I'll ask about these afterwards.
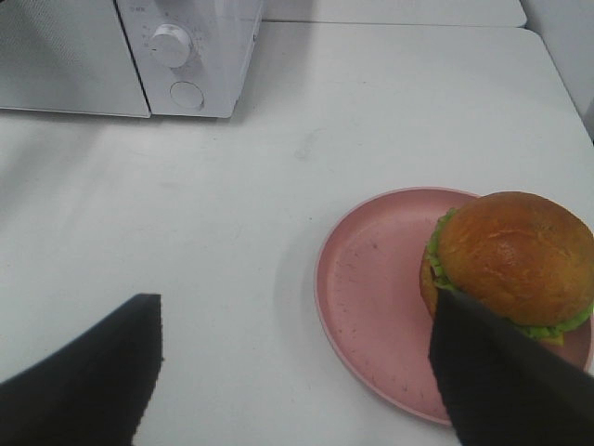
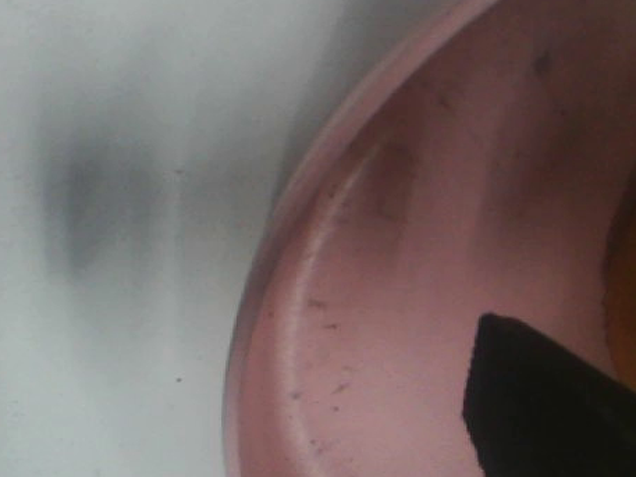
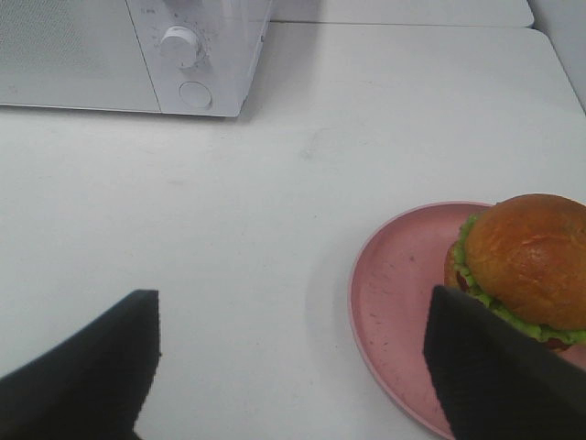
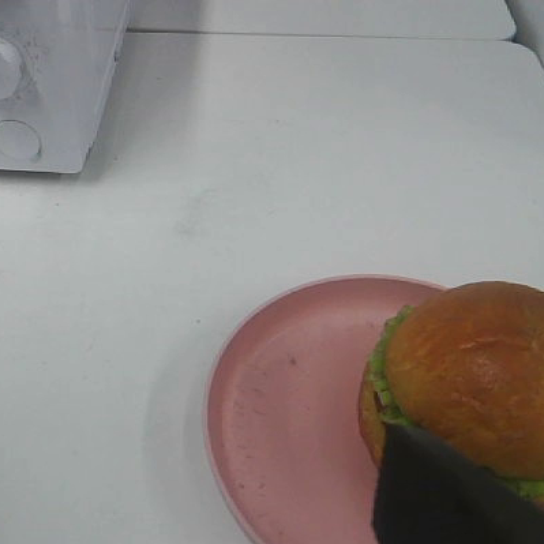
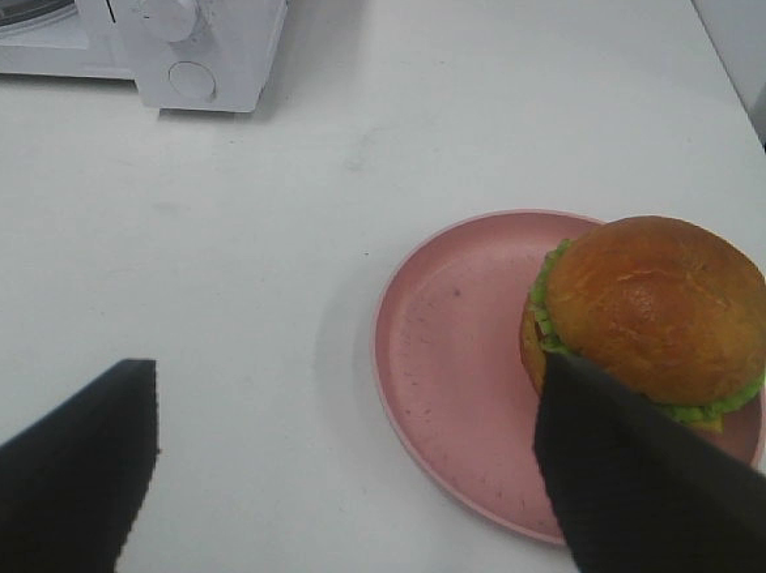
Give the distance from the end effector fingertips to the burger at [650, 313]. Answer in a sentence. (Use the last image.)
The straight-line distance between the gripper tips and the burger at [650, 313] is 23.3 cm.
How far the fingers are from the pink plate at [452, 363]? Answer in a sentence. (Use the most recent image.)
The distance separating the pink plate at [452, 363] from the fingertips is 28.2 cm.
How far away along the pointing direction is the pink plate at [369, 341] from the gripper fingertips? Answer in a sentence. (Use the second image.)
Along where the gripper points, the separation between its tips and the pink plate at [369, 341] is 2.9 cm.
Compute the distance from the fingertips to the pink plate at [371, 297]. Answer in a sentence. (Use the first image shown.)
The pink plate at [371, 297] lies roughly 28.2 cm from the fingertips.
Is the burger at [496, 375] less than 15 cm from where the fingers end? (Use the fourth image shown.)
No
